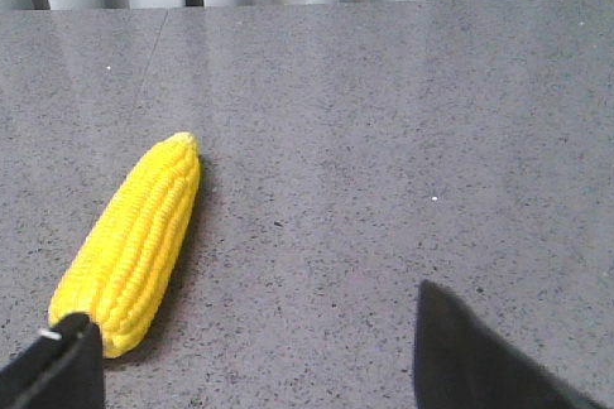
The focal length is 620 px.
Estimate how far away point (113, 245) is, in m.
0.322
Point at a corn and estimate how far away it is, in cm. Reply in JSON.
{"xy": [115, 282], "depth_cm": 30.4}
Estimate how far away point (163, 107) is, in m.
0.520
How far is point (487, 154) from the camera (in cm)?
44.9
